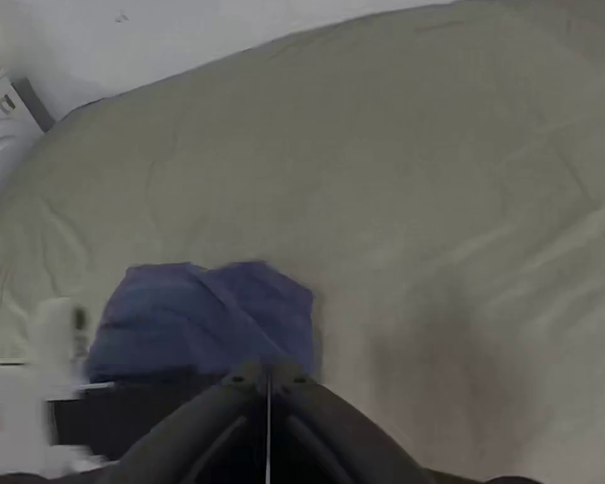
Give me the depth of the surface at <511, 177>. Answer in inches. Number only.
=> 14.7
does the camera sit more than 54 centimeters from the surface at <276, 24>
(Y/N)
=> Y.
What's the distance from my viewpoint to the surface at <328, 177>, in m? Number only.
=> 0.464
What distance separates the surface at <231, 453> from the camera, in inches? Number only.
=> 2.9
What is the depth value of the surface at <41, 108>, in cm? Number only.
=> 132.5
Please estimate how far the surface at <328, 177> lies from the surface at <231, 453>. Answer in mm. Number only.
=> 415
